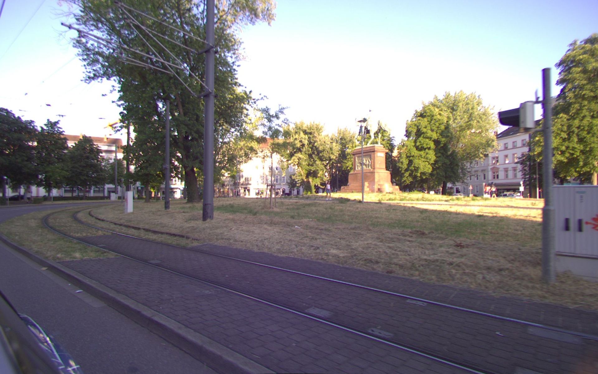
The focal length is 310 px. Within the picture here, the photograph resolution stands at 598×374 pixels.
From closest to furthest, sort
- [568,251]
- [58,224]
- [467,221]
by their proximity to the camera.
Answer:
[568,251] → [467,221] → [58,224]

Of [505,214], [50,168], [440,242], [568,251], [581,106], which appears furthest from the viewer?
[50,168]

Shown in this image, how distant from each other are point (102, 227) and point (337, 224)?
10.6 metres

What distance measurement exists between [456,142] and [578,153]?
25.1 metres

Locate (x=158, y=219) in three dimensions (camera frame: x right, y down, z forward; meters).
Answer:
(-6.11, 1.47, 14.04)

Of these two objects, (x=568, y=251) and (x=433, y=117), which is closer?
(x=568, y=251)

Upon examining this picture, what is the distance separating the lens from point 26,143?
43524 mm

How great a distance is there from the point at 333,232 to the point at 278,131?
960cm

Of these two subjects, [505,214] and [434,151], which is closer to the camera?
[505,214]

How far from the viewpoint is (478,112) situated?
51854 mm

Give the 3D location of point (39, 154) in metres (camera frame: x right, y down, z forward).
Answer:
(-39.16, -4.78, 47.81)

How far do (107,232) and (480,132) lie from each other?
212ft

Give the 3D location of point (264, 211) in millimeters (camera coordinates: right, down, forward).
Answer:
(-1596, 1356, 16773)

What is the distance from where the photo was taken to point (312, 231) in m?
9.54

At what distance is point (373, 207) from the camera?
18.9 m

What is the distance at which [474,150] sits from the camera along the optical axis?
5465cm

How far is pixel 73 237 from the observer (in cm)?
1074

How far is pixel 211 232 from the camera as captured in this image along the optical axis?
10069 mm

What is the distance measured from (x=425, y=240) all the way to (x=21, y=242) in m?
11.2

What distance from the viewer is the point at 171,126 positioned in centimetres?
2199

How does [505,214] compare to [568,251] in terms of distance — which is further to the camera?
[505,214]

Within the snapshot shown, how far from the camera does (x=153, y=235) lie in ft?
37.1

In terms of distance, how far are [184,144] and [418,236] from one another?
2074 centimetres
